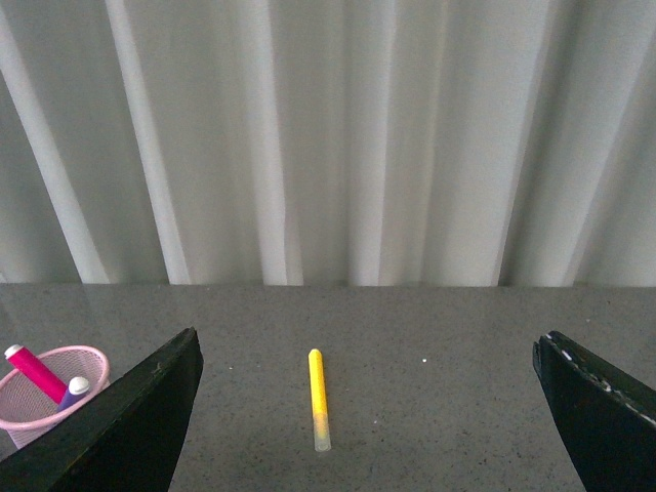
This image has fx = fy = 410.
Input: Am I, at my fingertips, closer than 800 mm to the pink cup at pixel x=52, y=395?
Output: yes
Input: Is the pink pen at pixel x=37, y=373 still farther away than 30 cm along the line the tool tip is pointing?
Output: no
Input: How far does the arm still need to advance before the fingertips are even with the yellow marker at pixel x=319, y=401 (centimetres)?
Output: For the fingertips to be even with the yellow marker at pixel x=319, y=401, the arm must advance 21.8 cm.
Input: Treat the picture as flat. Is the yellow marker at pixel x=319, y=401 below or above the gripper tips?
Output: The yellow marker at pixel x=319, y=401 appears below the gripper tips in the picture.
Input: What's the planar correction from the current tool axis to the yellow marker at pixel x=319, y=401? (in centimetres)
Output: Aligning the claw with the yellow marker at pixel x=319, y=401 in the end effector's frame takes 1.8 cm to the left and 28.5 cm down.
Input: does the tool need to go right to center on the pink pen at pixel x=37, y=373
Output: no
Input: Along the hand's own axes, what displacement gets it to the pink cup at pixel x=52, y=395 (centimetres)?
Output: Using the gripper's own axes, the move from the fingertips to the pink cup at pixel x=52, y=395 is 26.4 cm to the left, 23.3 cm down and 18.0 cm forward.
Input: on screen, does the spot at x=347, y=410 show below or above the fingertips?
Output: The spot at x=347, y=410 appears below the fingertips in the photo.
